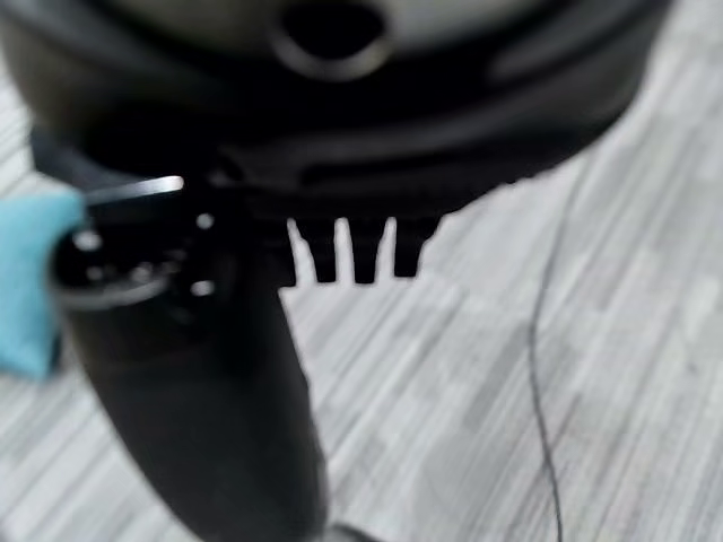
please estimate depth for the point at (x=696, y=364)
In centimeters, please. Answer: ~54.0cm
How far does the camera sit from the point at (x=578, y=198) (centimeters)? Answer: ~69.1cm
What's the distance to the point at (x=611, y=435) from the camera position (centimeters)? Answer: ~52.1cm
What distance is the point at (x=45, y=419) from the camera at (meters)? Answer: ~0.678m
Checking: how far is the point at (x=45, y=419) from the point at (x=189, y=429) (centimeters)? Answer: ~88.9cm
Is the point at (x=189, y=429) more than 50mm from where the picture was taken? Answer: yes
